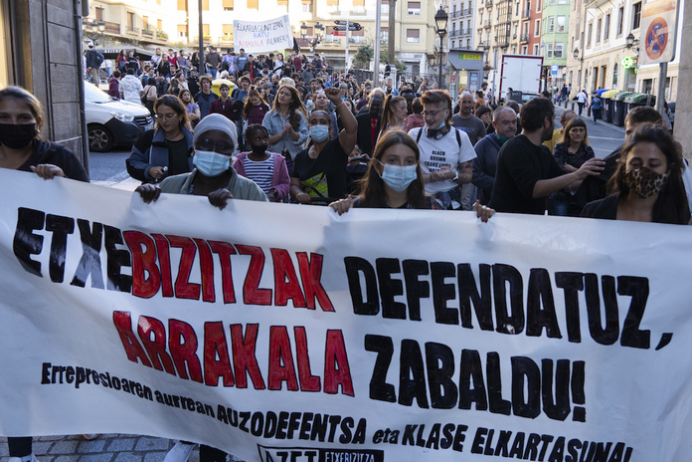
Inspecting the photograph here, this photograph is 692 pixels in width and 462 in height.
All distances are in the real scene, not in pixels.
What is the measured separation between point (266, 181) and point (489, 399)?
335 centimetres

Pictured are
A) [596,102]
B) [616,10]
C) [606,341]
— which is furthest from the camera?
[616,10]

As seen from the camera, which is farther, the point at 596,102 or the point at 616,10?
the point at 616,10

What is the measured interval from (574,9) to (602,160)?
2466 inches

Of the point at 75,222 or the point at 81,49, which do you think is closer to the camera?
the point at 75,222

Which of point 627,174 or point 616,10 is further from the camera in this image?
point 616,10

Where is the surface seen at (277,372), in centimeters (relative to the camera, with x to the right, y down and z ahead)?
(-30, 63, 327)

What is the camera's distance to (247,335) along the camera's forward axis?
10.9 feet

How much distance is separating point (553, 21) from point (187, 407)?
7702 cm

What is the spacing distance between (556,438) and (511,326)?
496 millimetres

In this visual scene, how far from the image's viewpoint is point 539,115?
15.1 ft

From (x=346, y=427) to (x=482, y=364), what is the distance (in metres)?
0.65

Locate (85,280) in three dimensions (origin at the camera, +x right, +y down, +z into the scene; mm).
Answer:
(-1221, 230, 3446)

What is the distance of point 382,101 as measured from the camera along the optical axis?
29.9ft

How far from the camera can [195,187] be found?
3.80 metres

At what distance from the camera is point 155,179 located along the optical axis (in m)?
5.30

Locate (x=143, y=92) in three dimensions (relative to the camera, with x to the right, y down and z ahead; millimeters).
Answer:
(-5731, -3928, 20870)

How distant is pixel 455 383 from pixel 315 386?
614mm

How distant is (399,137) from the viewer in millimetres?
3756

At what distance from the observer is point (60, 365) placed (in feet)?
11.5

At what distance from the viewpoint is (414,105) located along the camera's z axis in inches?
363

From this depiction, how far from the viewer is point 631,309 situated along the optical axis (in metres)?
3.11

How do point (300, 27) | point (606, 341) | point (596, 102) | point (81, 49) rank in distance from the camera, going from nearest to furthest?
point (606, 341) → point (81, 49) → point (596, 102) → point (300, 27)
